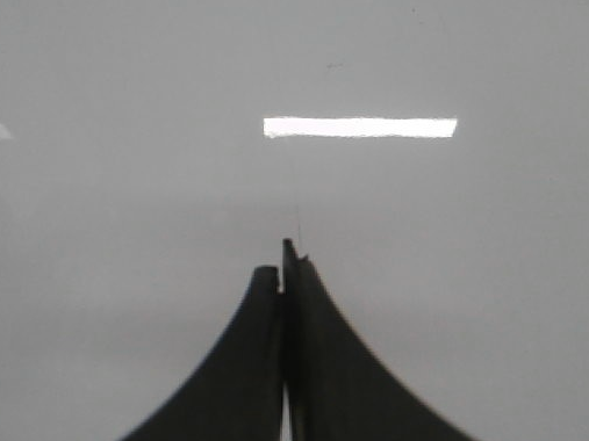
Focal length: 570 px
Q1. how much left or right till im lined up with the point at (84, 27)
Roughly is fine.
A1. Looks like 0.11 m left.

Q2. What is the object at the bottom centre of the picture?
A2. It appears to be a dark, tapering gripper with its tips close together.

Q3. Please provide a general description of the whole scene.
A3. The scene is sparse and slightly blurred, and most of it is a plain, pale grey expanse. A bright white horizontal strip appears in the upper part, and a dark, pointed form rises from the lower edge. There is little else to see apart from a few faint marks and a small pale patch at the left edge.

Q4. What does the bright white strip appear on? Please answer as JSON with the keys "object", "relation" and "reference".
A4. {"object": "bright white strip", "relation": "on", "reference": "pale grey surface"}

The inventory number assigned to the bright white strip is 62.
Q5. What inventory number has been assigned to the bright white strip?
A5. The inventory number assigned to the bright white strip is 62.

